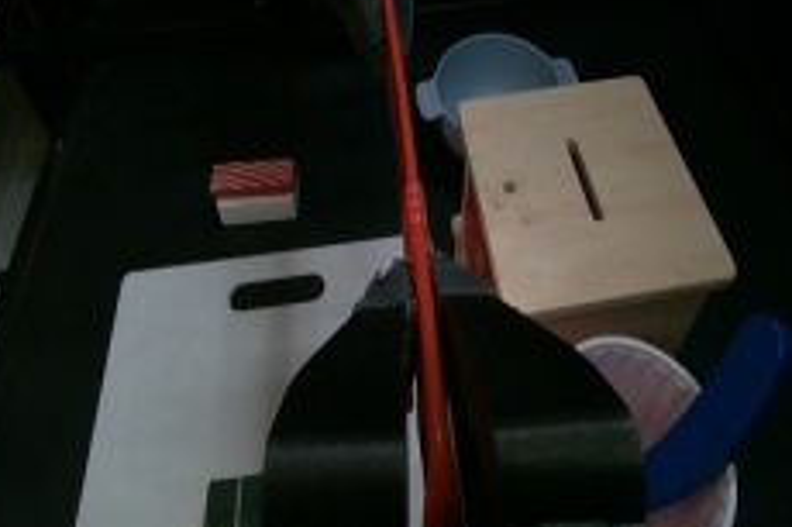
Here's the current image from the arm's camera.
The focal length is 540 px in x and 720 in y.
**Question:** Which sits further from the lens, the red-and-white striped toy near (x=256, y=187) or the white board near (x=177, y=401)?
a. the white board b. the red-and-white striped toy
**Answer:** b. the red-and-white striped toy

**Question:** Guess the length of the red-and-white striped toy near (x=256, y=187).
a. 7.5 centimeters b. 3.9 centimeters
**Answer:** a. 7.5 centimeters

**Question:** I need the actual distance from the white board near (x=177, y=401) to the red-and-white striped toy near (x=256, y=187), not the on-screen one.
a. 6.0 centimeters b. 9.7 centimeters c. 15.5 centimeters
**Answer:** c. 15.5 centimeters

